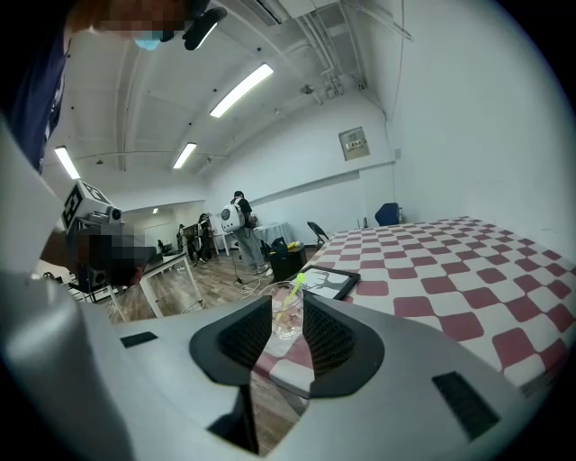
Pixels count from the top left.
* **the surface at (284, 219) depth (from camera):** 3.4 m.
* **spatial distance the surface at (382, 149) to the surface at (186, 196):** 5.5 m.
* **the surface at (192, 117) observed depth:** 2.0 m.
